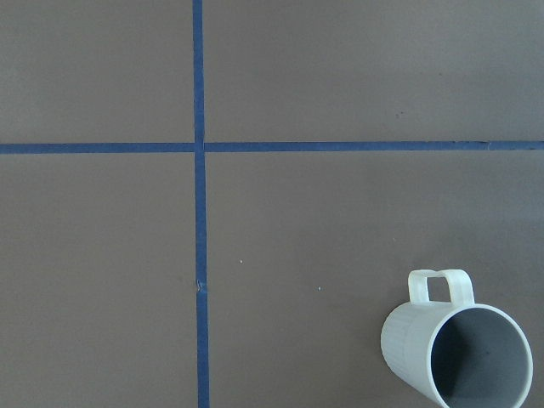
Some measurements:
Give the depth of point (30, 371) relative to the camera. Round it. Say it as you would aloud. thirty-four centimetres
How far away from the viewer does point (215, 354) sit? Round it. Say it as you would aloud. thirty-six centimetres
Kindly provide the distance between point (456, 198) and point (30, 371). Round it. Say it as you would aloud. forty-three centimetres
i need the depth for point (234, 305)
Round it. Say it as you would aloud. thirty-seven centimetres
So how far away from us is point (399, 342) in this picture? Round it. Say it as you would aloud. thirty-four centimetres
